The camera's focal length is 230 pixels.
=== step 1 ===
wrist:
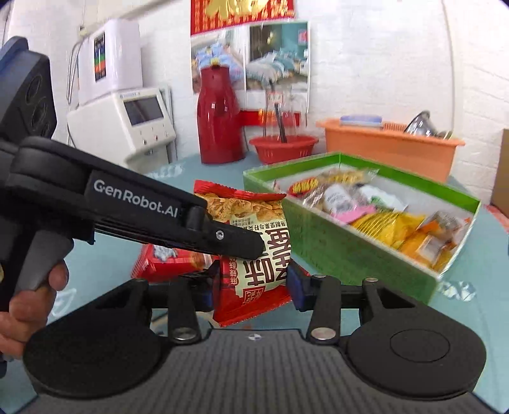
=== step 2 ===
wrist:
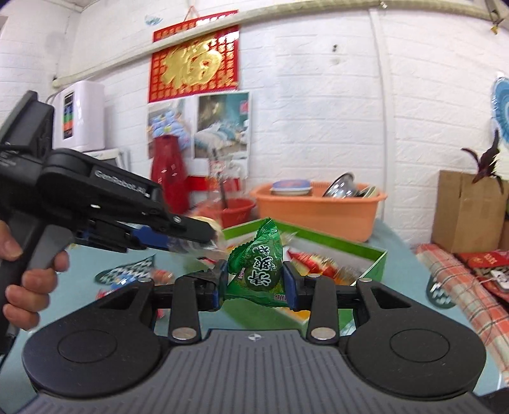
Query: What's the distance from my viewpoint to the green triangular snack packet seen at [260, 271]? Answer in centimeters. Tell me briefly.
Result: 13.0cm from the camera.
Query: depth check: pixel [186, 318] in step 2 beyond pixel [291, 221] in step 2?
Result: No.
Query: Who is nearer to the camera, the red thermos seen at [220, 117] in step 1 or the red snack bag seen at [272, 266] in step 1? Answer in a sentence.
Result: The red snack bag is closer to the camera.
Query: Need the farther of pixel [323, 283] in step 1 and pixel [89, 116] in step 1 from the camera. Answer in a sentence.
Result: Pixel [89, 116] in step 1, it's more distant.
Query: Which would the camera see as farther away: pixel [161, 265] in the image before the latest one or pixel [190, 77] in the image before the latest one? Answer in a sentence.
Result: Pixel [190, 77] in the image before the latest one sits farther back.
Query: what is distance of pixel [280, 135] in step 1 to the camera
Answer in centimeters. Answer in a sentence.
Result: The camera is 63.8cm from pixel [280, 135] in step 1.
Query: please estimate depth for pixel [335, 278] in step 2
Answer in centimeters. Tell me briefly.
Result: Close to 29.7cm.
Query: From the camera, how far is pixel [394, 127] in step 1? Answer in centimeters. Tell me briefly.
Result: 55.8cm from the camera.
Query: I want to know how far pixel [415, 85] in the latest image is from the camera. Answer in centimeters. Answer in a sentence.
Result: Its depth is about 58.2cm.
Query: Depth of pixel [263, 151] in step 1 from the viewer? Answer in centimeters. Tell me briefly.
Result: 58.7cm from the camera.
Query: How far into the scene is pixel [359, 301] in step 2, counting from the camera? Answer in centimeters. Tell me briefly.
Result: Approximately 7.7cm.
